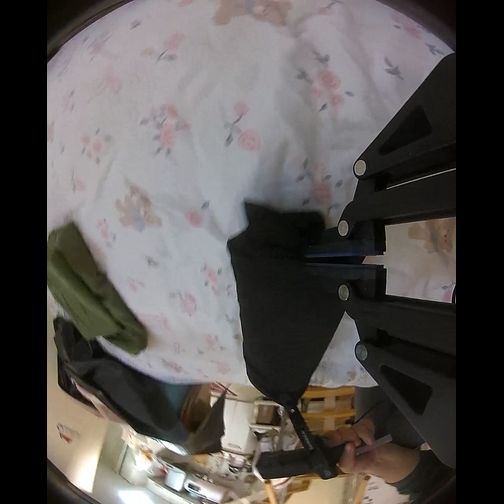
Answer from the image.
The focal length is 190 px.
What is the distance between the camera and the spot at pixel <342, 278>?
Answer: 0.082 meters
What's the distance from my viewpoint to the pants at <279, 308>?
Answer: 0.154 meters
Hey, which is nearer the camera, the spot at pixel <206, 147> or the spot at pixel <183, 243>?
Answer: the spot at pixel <206, 147>
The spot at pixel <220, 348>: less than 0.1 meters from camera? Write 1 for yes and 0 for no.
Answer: 0
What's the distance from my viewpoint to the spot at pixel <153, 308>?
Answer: 0.298 meters
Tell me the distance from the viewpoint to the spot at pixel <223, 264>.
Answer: 0.207 meters
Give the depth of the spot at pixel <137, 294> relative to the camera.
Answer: 0.287 meters
